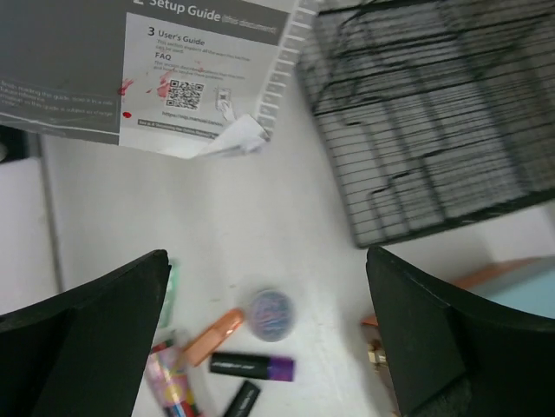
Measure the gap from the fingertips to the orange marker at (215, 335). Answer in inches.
about 12.4 in
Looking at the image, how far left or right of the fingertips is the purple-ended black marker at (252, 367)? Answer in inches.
left 1.1 in
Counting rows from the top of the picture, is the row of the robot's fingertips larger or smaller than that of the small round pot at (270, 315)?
smaller
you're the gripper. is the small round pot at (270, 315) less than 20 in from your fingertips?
yes
